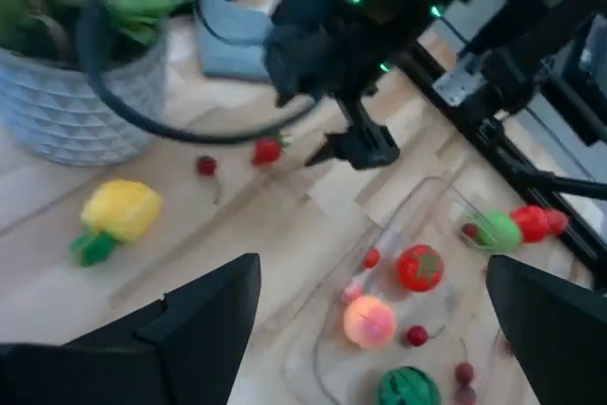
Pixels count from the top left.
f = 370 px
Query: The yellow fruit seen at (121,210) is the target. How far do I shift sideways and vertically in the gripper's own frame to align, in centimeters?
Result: In the gripper's frame, pointing the fingers straight at the yellow fruit seen at (121,210) calls for a shift of 19.0 centimeters left and 4.9 centimeters down.
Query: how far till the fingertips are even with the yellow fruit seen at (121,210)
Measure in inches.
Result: The yellow fruit seen at (121,210) lies ahead of the gripper tips, along the gripper axis, by 7.0 inches.
